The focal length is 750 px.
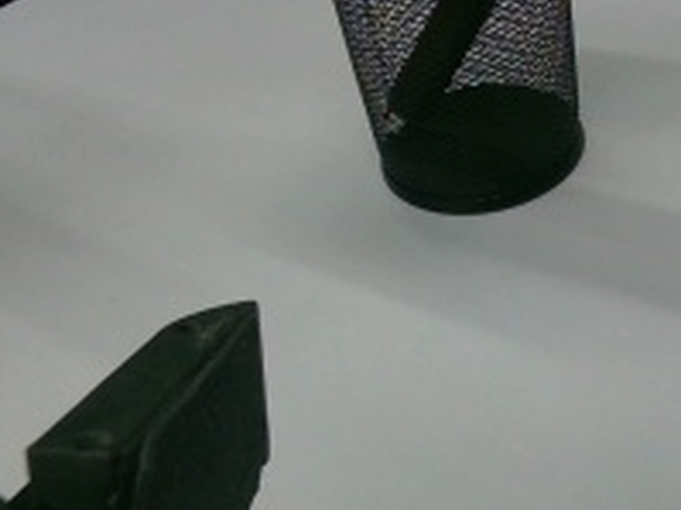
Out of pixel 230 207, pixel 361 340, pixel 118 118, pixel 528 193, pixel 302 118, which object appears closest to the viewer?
pixel 361 340

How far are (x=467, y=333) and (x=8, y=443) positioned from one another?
14.9 centimetres

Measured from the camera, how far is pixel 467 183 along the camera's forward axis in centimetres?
26.7

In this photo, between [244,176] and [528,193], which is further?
[244,176]

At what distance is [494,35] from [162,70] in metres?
0.255

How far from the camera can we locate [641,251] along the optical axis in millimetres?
237

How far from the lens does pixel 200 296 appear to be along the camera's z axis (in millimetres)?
283

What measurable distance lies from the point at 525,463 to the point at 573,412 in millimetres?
21

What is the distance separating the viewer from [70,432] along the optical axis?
0.069 m

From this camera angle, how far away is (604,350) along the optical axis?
0.211 metres

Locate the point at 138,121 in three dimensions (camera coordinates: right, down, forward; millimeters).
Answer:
(-98, -66, 401)

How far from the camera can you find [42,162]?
39.2 cm

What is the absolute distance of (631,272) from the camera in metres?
0.231

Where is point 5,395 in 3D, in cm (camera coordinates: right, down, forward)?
(-11.0, 4.8, 27.3)

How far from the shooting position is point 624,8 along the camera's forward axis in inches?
14.22

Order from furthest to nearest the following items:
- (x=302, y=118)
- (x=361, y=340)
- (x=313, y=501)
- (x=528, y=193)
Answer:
1. (x=302, y=118)
2. (x=528, y=193)
3. (x=361, y=340)
4. (x=313, y=501)

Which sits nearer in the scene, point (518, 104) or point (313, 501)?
point (313, 501)

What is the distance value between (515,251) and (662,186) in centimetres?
6.1

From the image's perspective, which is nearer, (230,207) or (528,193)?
(528,193)

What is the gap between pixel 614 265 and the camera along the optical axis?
23.5 centimetres

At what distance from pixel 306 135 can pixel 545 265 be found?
145 millimetres

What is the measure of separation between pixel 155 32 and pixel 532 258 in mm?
319

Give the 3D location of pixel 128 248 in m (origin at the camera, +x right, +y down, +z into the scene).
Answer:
(-0.082, -0.002, 0.319)
